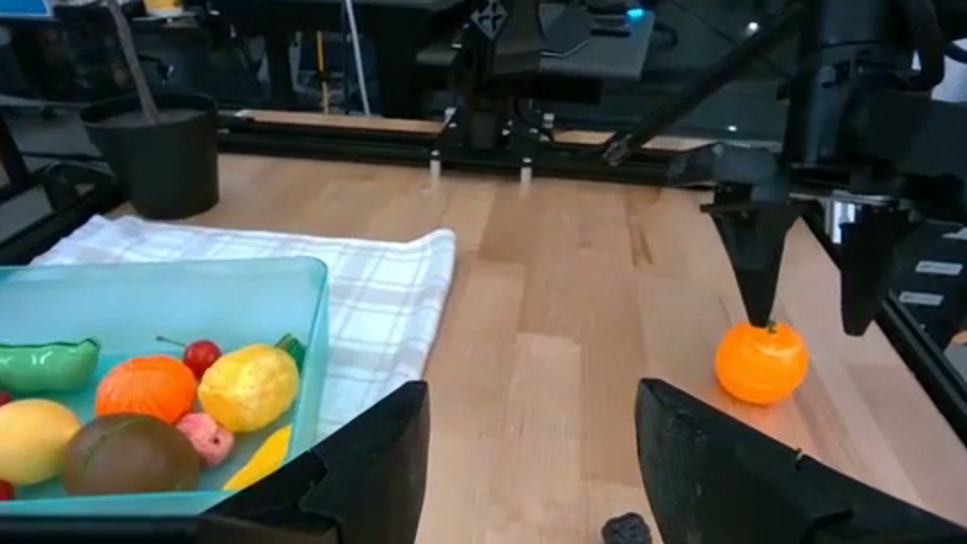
Question: If a plan requires the green pea pod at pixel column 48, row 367 to be left of the gripper in the camera view, is that requirement met?
Answer: yes

Question: Measured horizontally, which side edge of the photo is a shorter distance from the lemon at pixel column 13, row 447: right or left?
Answer: left

